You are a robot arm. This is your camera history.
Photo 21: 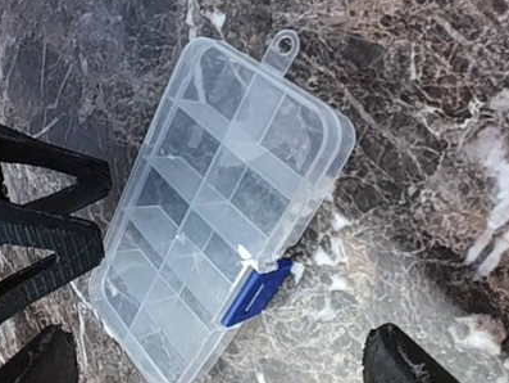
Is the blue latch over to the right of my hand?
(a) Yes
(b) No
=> (a) Yes
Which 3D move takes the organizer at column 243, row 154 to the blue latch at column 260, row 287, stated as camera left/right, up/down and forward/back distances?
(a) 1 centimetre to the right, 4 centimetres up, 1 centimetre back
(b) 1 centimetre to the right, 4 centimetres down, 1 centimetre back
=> (b) 1 centimetre to the right, 4 centimetres down, 1 centimetre back
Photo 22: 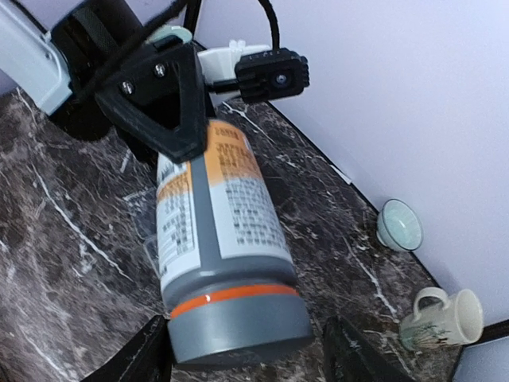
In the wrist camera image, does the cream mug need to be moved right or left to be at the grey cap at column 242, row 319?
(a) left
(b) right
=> (a) left
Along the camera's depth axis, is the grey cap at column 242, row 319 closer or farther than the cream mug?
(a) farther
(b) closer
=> (b) closer
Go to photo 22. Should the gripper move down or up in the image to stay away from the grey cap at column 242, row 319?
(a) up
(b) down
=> (b) down
